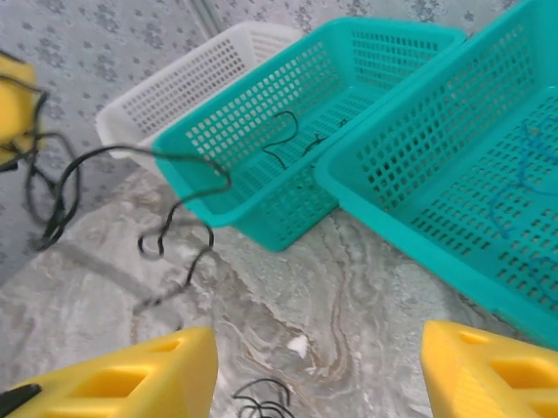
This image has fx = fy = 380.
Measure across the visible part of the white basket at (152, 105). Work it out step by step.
Actual size ≈ 35.9 cm
Edge pixels: (103, 144), (270, 23)
Apparent size = √((270 - 103)² + (144 - 23)²) = 206 px
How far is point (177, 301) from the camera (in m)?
0.44
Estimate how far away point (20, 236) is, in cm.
65.3
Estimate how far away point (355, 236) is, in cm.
40.9
